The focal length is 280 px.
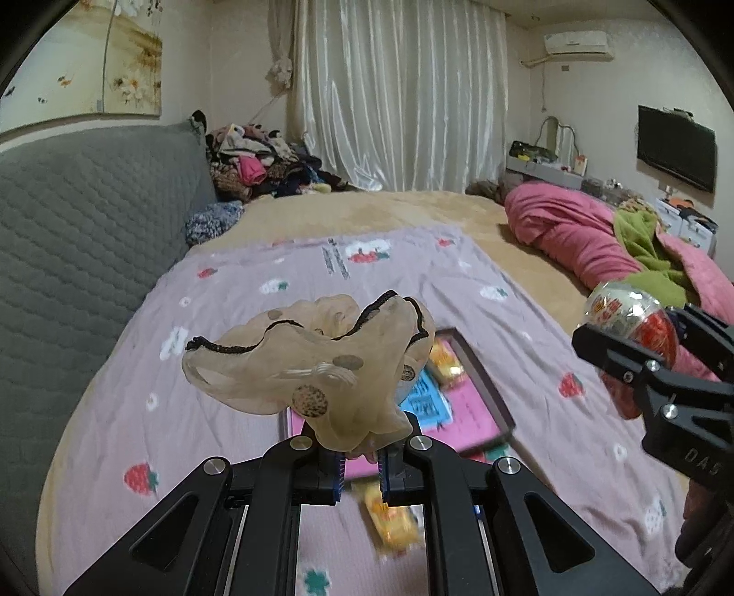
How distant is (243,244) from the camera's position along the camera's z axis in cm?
92.0

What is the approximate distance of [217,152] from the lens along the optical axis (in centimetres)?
141.3

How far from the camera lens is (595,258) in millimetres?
593

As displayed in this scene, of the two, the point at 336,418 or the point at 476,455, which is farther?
the point at 476,455

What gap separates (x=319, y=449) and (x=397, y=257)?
72.1cm

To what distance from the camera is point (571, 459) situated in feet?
0.915

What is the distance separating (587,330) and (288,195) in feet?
5.696

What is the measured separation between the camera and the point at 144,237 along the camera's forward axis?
70.4cm

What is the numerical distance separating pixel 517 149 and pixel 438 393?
320.3 centimetres

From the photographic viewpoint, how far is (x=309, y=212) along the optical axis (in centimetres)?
119.3

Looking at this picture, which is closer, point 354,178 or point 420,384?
point 420,384

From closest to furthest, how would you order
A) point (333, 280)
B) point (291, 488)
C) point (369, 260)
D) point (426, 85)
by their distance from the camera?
point (291, 488), point (333, 280), point (369, 260), point (426, 85)

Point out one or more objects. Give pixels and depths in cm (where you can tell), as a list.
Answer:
- blue card [424,399]: 40.6 cm
- shallow box [493,399]: 38.0 cm
- yellow snack packet [392,521]: 24.2 cm
- grey headboard [87,239]
- beige sheer scrunchie [312,361]: 6.9 cm
- lilac strawberry-print blanket [390,271]: 70.3 cm

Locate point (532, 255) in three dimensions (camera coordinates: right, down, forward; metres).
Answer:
(0.577, -0.201, 0.828)

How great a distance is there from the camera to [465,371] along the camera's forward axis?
442 millimetres

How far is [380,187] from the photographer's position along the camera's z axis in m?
2.225

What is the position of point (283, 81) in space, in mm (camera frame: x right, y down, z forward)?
(-674, -1990, 1737)

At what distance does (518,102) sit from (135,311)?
144.16 inches
